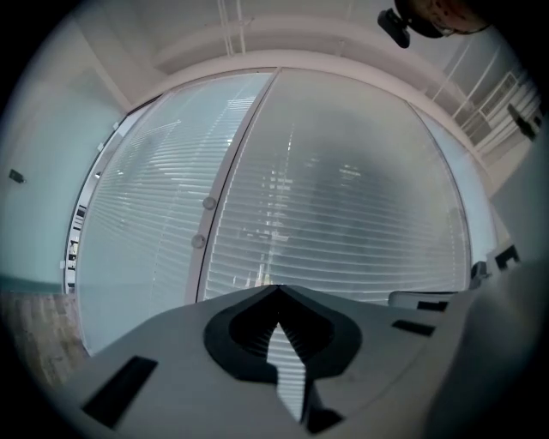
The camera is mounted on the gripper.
Operator: Estimate the distance from the camera to the point at (218, 152). I need it in inches.
Robot: 14.0
Operator: How far is the point at (313, 180) from me, looking through this camera in inches?
Robot: 12.3
Operator: The point at (339, 243) further away than the point at (263, 154)?
Robot: No.
Operator: How far back from the lens is the point at (232, 125) in inches?
Robot: 15.4
Operator: what is distance of the point at (325, 243) to the camera
I need it in inches.
Robot: 10.6
